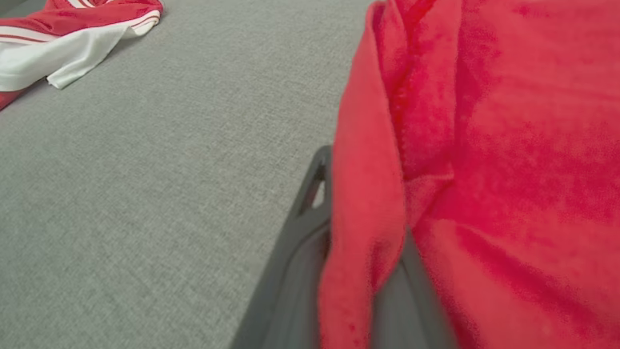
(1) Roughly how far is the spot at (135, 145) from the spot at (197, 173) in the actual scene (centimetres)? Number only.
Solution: 6.4
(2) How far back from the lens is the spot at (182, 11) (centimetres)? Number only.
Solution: 39.5
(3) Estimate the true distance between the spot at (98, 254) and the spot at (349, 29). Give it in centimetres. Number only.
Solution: 19.4
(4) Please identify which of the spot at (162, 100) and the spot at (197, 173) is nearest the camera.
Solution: spot at (197, 173)
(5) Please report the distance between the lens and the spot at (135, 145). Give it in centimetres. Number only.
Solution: 24.4
